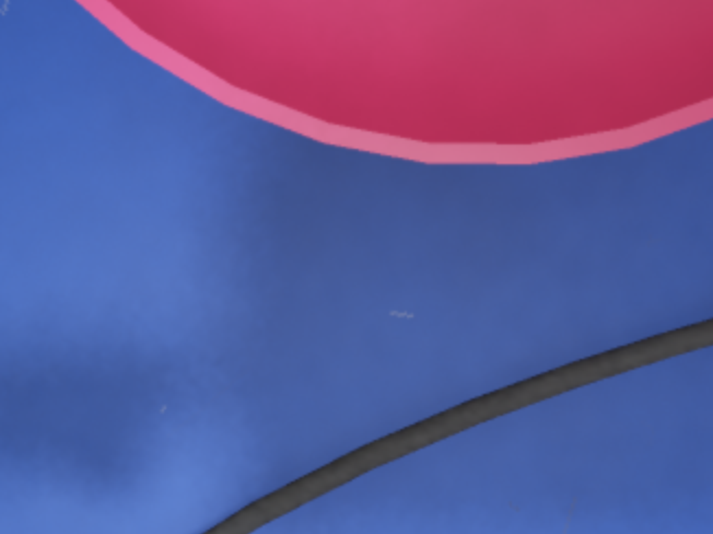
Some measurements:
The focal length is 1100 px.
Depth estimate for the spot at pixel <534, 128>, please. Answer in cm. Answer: 17.6 centimeters.
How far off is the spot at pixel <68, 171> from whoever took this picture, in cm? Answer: 20.6 centimeters.
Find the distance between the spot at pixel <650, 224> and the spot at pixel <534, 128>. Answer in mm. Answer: 47 millimeters.
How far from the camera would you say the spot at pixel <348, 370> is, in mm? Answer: 211 millimeters.
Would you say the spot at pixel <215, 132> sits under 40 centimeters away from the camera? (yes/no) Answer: Yes.
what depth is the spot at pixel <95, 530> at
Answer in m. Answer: 0.211 meters.
